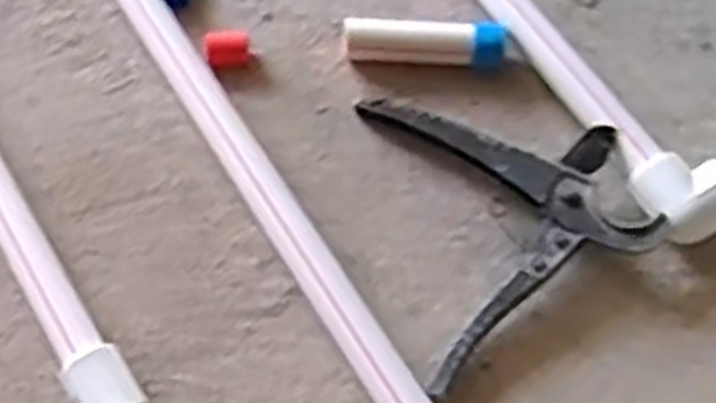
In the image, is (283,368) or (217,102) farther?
(217,102)

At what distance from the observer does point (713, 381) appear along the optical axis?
601 mm

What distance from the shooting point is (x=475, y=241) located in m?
0.635

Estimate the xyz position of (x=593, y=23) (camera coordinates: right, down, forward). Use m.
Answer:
(0.153, -0.116, 0.701)

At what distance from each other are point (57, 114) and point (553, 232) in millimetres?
314

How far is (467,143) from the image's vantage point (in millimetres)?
635

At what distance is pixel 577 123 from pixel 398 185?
0.117 metres

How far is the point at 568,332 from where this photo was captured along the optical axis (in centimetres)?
61.3

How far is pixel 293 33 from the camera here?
0.695 metres

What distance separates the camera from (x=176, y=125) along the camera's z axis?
66.1 centimetres

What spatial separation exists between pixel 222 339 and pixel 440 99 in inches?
8.00

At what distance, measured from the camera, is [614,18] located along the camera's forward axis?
702 mm

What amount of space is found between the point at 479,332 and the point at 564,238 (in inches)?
2.82

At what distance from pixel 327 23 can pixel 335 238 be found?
0.154 m

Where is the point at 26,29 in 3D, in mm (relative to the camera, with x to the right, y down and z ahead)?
(-219, -113, 692)

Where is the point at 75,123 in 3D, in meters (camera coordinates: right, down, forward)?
(-0.178, -0.049, 0.663)

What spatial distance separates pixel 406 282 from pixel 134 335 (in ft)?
0.522

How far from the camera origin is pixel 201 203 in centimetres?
64.2

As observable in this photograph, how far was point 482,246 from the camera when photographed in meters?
0.633
